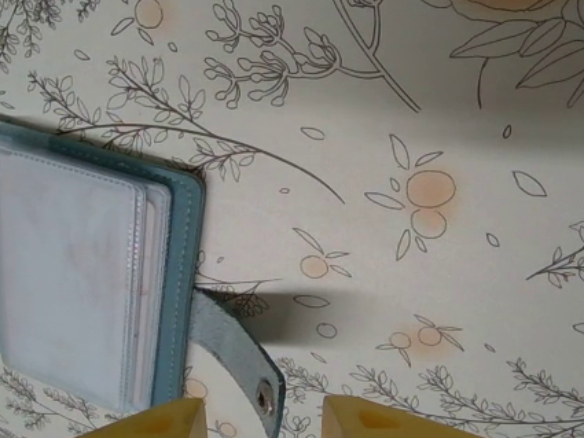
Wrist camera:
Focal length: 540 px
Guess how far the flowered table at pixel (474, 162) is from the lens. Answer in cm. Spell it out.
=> Fourteen centimetres
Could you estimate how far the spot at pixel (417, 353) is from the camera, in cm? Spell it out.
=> Seventeen centimetres
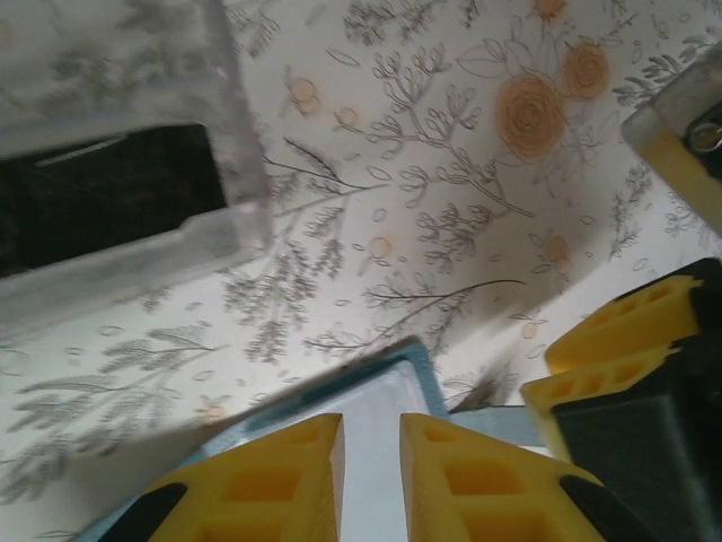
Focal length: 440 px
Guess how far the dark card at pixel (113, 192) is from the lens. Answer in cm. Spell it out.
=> Fifteen centimetres
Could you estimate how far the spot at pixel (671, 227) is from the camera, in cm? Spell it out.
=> Twenty-four centimetres
